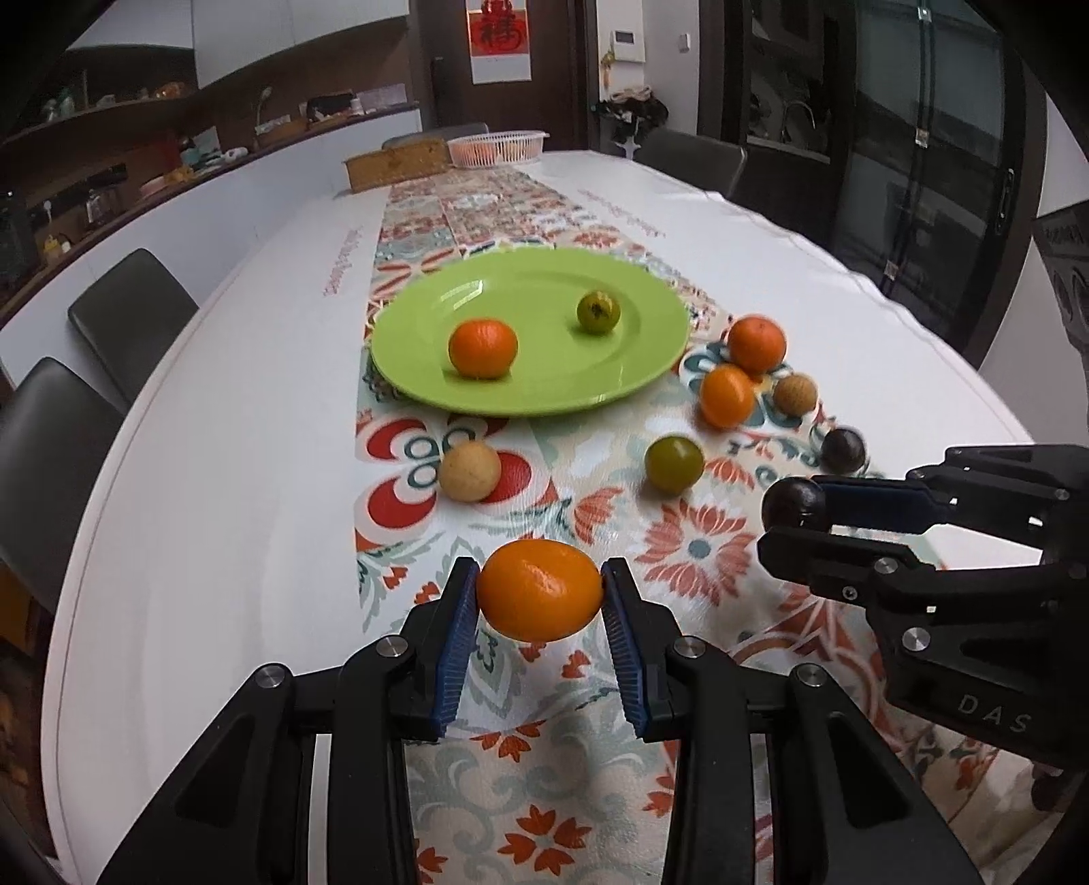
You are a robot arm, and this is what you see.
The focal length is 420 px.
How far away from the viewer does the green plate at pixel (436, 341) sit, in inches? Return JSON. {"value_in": 10.8}
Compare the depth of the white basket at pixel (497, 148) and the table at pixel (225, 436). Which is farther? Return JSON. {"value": "white basket"}
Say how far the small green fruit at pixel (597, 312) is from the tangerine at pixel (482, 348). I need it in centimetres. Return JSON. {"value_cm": 8.6}
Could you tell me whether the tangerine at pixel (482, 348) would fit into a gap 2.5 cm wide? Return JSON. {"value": false}
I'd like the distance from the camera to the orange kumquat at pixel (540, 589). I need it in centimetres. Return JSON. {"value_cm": 10.7}
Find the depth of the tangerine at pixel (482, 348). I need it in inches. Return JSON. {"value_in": 8.7}
